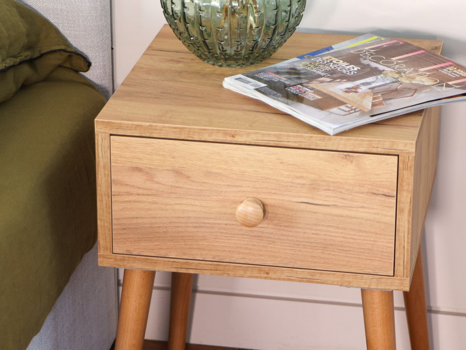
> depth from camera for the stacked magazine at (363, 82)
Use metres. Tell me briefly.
Estimated at 1.22 meters.
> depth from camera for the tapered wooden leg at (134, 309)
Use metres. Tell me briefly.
Estimated at 1.28 meters.
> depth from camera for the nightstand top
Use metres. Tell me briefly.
Estimated at 1.18 meters.
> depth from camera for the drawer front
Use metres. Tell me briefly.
Estimated at 1.16 meters.
